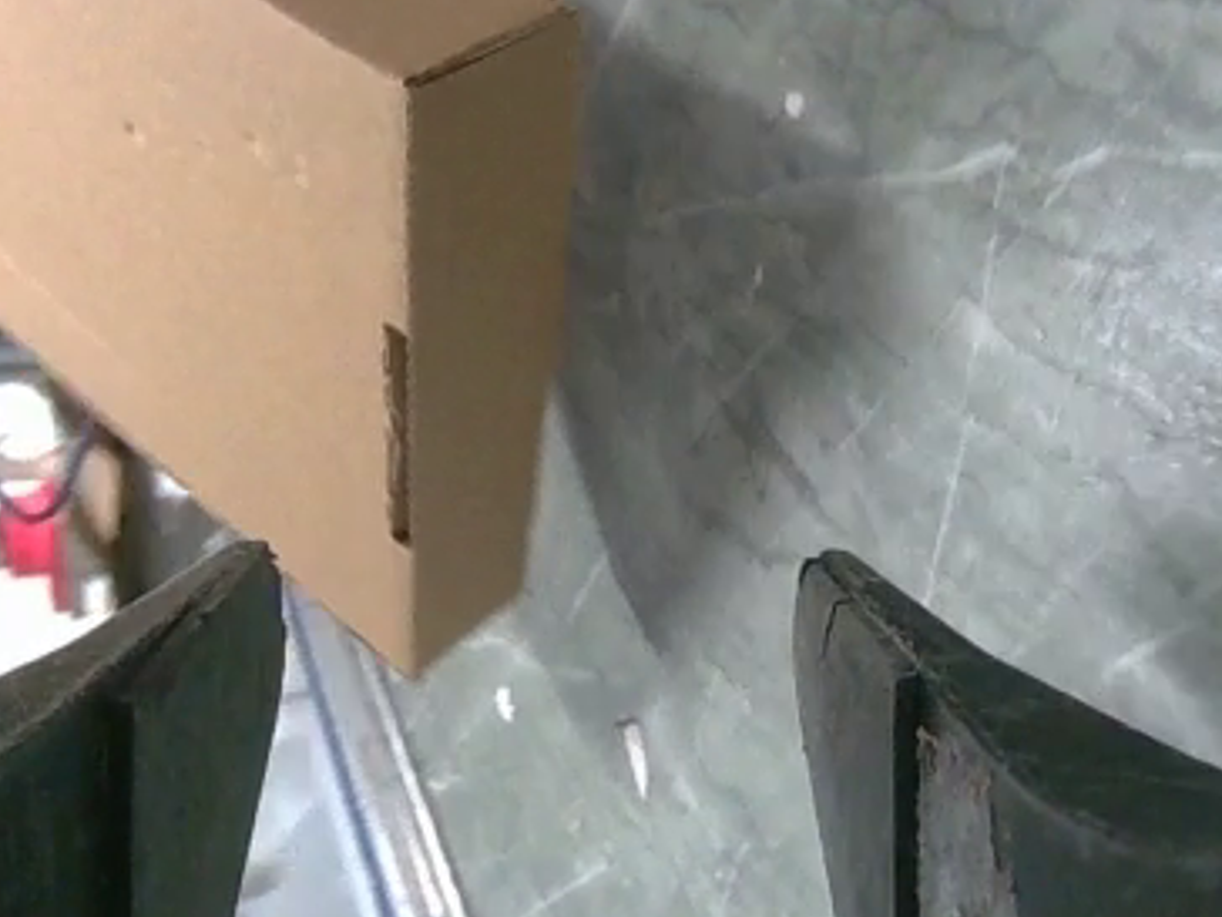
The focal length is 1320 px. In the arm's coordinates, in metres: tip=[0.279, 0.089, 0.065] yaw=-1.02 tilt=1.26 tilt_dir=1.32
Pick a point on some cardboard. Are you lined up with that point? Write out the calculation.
Cardboard: at (233, 129)
Going straight down, the gripper lands at: (946, 521)
Offset right in the picture ≈ -0.063 m
Offset up in the picture ≈ 0.052 m
Picture right, in the arm's axes = (cos(yaw), sin(yaw)) = (cos(-1.02), sin(-1.02)) = (0.523, -0.852)
Picture up, in the arm's axes = (-sin(yaw), cos(yaw)) = (0.852, 0.523)
Move = offset right × picture right + offset up × picture up = -0.063 × (0.523, -0.852) + 0.052 × (0.852, 0.523) = (0.011, 0.081) m
New position = tip + move = (0.279, 0.089) + (0.011, 0.081) = (0.290, 0.170) m
Length of the move = √(0.011² + 0.081²) = 0.082 m
Lined up (within 0.02 m)? 0.082 ≥ 0.02, so no
